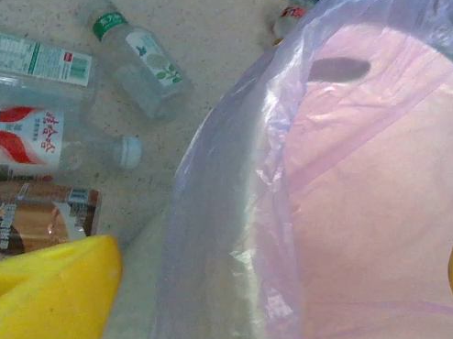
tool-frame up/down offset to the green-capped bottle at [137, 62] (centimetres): down 4
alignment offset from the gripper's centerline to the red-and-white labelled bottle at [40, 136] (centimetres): left 20, then down 7
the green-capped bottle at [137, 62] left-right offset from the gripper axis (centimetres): left 16
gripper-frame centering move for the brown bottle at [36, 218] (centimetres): left 19, then down 11
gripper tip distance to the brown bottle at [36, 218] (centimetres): 26
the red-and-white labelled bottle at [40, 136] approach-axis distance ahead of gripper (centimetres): 19
